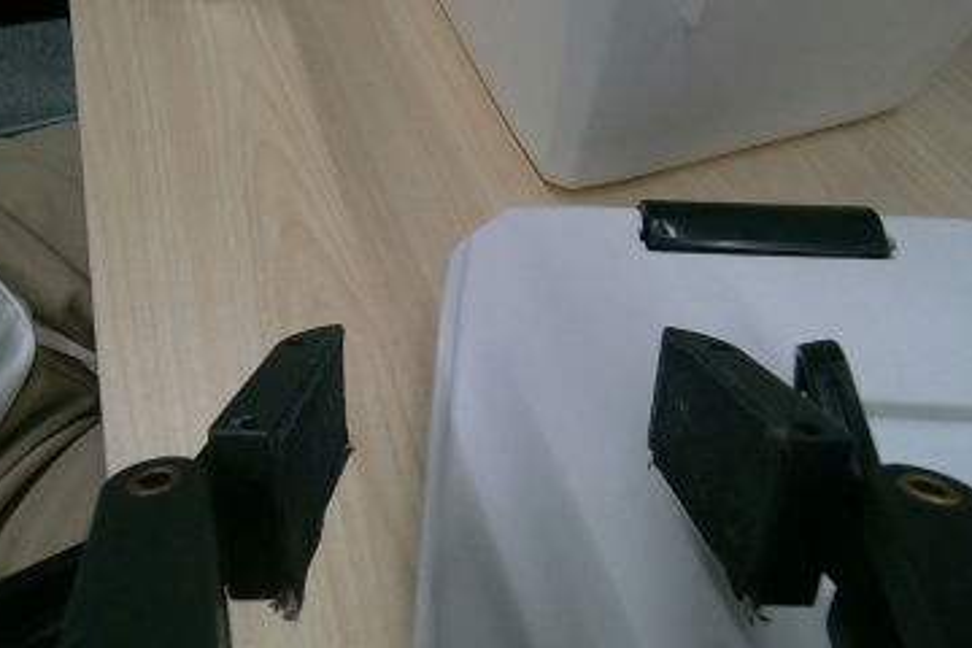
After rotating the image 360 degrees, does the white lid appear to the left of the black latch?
yes
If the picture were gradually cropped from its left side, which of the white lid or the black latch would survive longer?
the black latch
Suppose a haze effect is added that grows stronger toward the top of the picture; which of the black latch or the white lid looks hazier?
the black latch
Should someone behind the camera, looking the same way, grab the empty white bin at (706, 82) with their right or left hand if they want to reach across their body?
left
